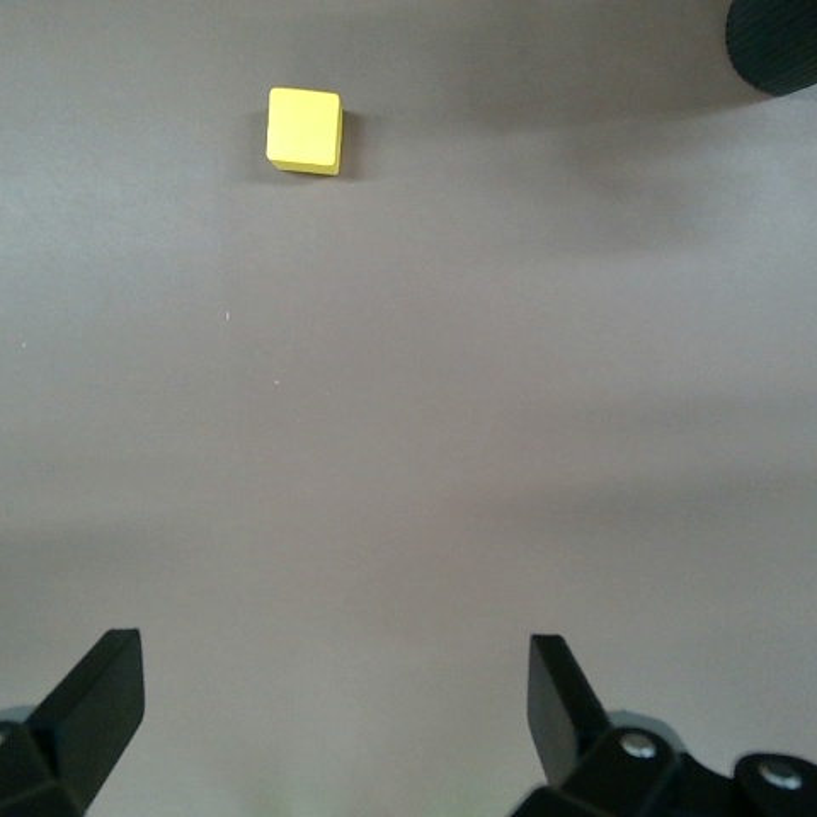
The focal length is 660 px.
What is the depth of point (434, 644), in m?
0.610
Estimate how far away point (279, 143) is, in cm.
47.3
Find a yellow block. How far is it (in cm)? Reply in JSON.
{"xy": [303, 118], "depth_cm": 47.0}
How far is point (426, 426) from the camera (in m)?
0.566
